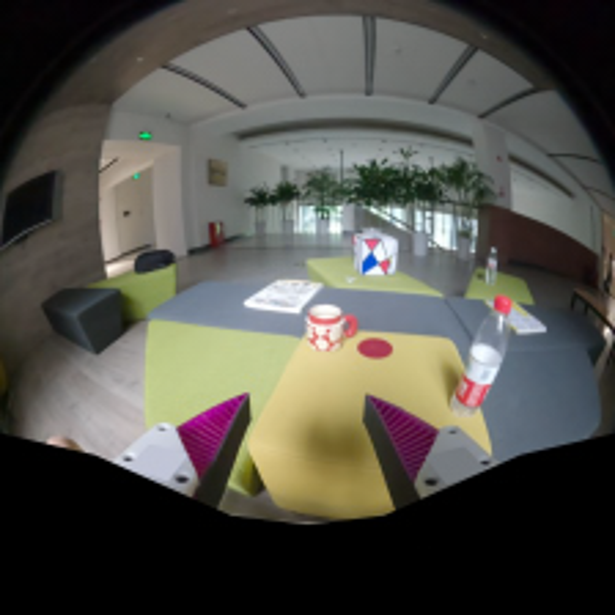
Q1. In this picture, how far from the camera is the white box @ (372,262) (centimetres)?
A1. roughly 129.2 centimetres

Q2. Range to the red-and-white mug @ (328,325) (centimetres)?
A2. roughly 54.7 centimetres

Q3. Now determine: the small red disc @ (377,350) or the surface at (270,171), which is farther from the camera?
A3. the surface at (270,171)

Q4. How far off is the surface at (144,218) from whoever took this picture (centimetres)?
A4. roughly 594.8 centimetres

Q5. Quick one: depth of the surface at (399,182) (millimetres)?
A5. roughly 3480 millimetres

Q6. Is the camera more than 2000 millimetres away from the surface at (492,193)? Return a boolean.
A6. true

